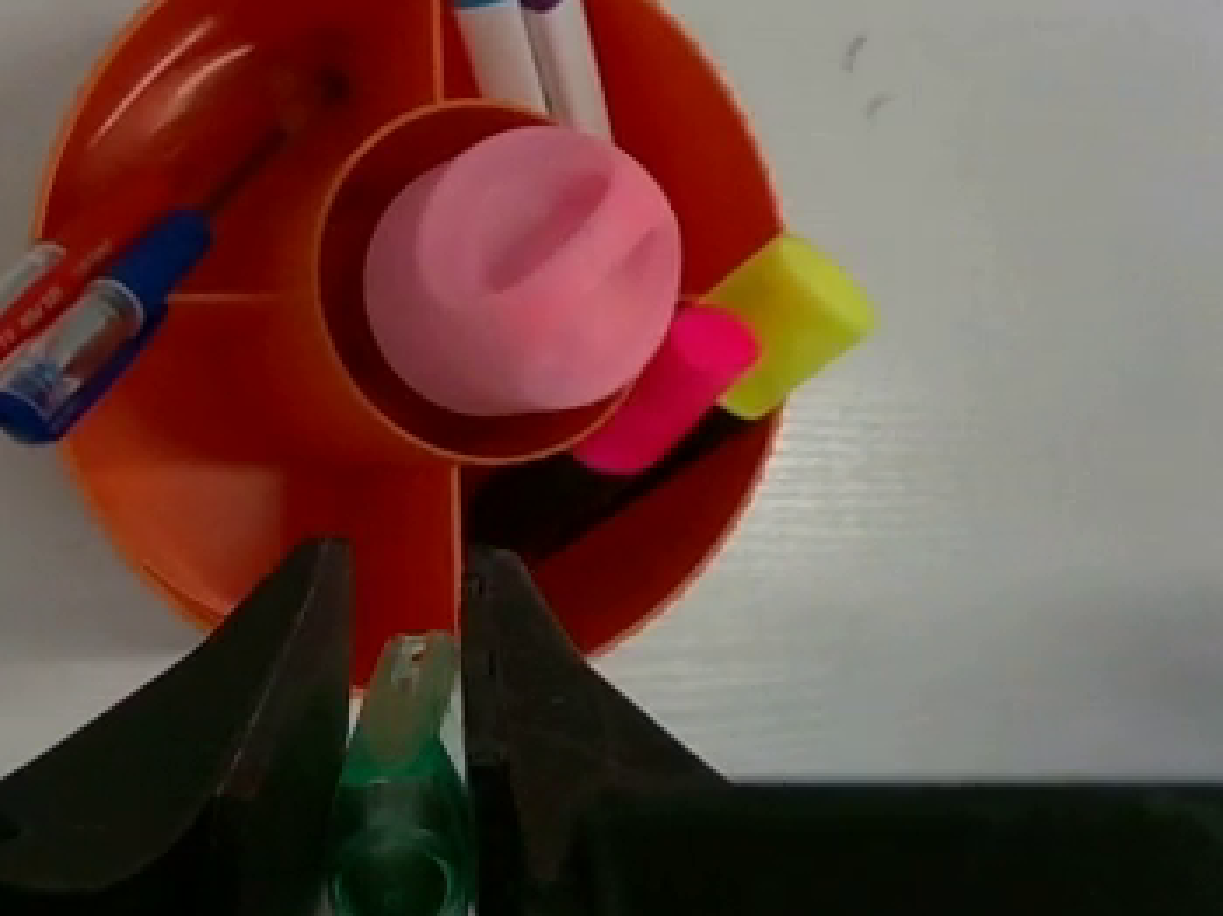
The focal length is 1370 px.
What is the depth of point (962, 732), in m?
0.396
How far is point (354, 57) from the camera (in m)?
0.270
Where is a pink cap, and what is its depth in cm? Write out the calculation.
Pixel: (522, 281)
Opposite edges: (368, 270), (679, 270)
Size in the image = 679 - 368 = 311 px
Actual size: about 4.6 cm
Depth = focal length * actual size / size in the image = 1370 * 4.6 / 311 = 20.3 cm
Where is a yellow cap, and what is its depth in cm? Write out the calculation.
Pixel: (801, 302)
Opposite edges: (730, 273), (812, 372)
Size in the image = sqrt((812 - 730)^2 + (372 - 273)^2) = 129 px
Actual size: about 2.4 cm
Depth = focal length * actual size / size in the image = 1370 * 2.4 / 129 = 25.5 cm
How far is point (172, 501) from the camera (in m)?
0.289
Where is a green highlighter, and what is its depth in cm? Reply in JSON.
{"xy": [403, 840], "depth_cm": 11.2}
